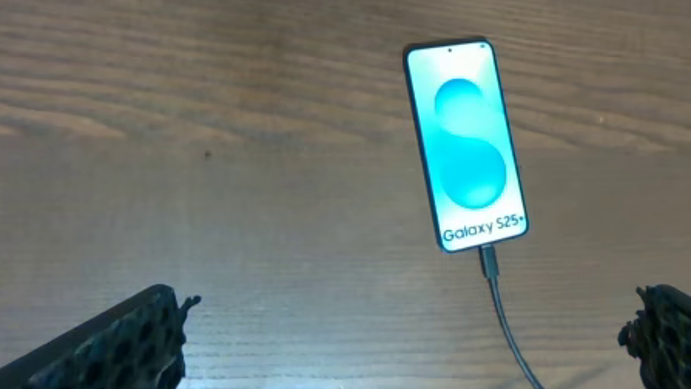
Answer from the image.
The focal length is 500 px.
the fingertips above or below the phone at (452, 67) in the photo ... Below.
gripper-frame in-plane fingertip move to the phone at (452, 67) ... 36 millimetres to the right / 51 millimetres down.
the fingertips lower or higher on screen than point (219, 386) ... Higher.
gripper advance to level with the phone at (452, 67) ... 305 millimetres.
